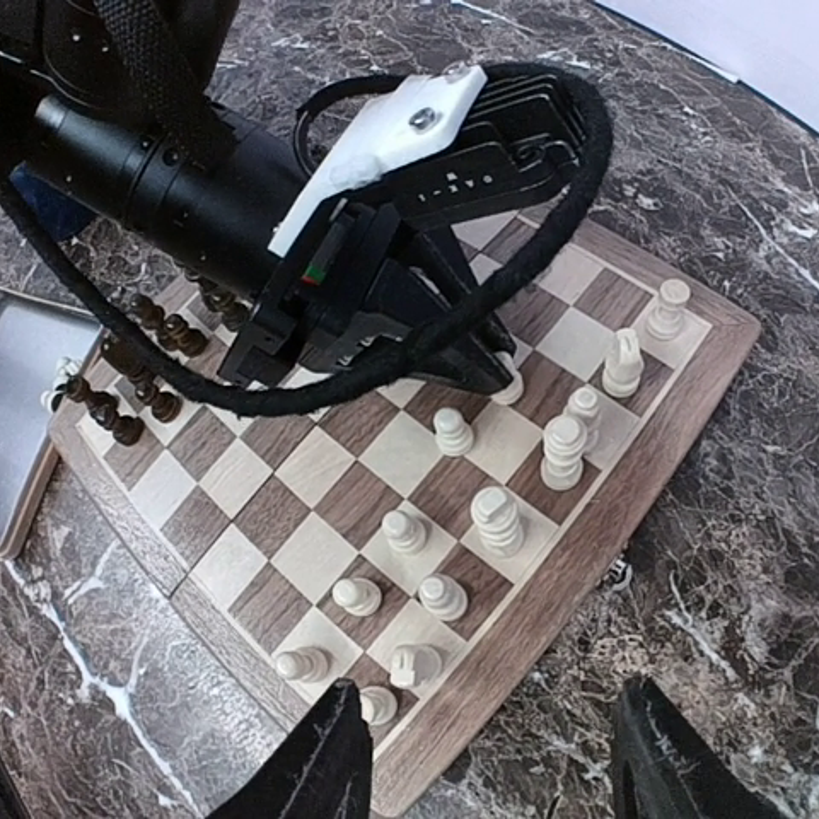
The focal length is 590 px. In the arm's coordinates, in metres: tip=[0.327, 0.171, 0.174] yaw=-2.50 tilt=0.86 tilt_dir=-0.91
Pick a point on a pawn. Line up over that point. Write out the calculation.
Pawn: pixel (359, 596)
Where the gripper would land: (500, 678)
Error right in the image ≈ -0.057 m
Error up in the image ≈ 0.032 m
Image right, in the arm's axes = (cos(yaw), sin(yaw)) = (cos(-2.50), sin(-2.50)) = (-0.801, -0.598)
Image up, in the arm's axes = (-sin(yaw), cos(yaw)) = (0.598, -0.801)
Move = error right * image right + error up * image up = -0.057 * (-0.801, -0.598) + 0.032 * (0.598, -0.801) = (0.065, 0.008) m
New position = tip + move = (0.327, 0.171) + (0.065, 0.008) = (0.392, 0.179) m
Length of the move = sqrt(0.065^2 + 0.008^2) = 0.065 m
Lined up to begin with (within 0.02 m)? 0.065 >= 0.02, so no
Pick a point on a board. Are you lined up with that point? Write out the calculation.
Board: pixel (244, 512)
Where the gripper would land: (500, 678)
Error right in the image ≈ -0.117 m
Error up in the image ≈ 0.069 m
Image right, in the arm's axes = (cos(yaw), sin(yaw)) = (cos(-2.50), sin(-2.50)) = (-0.801, -0.598)
Image up, in the arm's axes = (-sin(yaw), cos(yaw)) = (0.598, -0.801)
Move = error right * image right + error up * image up = -0.117 * (-0.801, -0.598) + 0.069 * (0.598, -0.801) = (0.135, 0.015) m
New position = tip + move = (0.327, 0.171) + (0.135, 0.015) = (0.462, 0.186) m
Length of the move = sqrt(0.135^2 + 0.015^2) = 0.136 m
Lined up (within 0.02 m)? 0.136 >= 0.02, so no
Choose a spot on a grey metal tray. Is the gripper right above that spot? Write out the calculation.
Grey metal tray: pixel (14, 336)
Where the gripper would land: (500, 678)
Error right in the image ≈ -0.356 m
Error up in the image ≈ 0.196 m
Image right, in the arm's axes = (cos(yaw), sin(yaw)) = (cos(-2.50), sin(-2.50)) = (-0.801, -0.598)
Image up, in the arm's axes = (-sin(yaw), cos(yaw)) = (0.598, -0.801)
Move = error right * image right + error up * image up = -0.356 * (-0.801, -0.598) + 0.196 * (0.598, -0.801) = (0.402, 0.056) m
New position = tip + move = (0.327, 0.171) + (0.402, 0.056) = (0.729, 0.227) m
Length of the move = sqrt(0.402^2 + 0.056^2) = 0.406 m
Lined up (within 0.02 m)? 0.406 >= 0.02, so no
